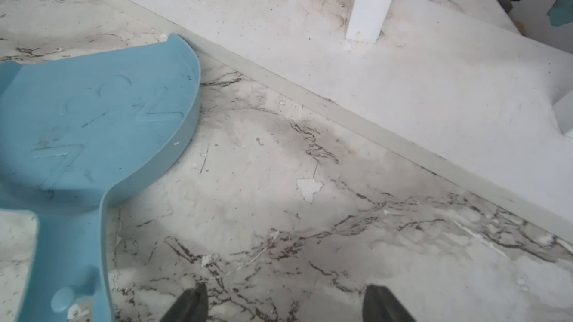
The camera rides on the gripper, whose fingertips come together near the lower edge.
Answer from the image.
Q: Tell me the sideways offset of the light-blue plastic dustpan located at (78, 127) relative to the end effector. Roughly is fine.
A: left 0.13 meters
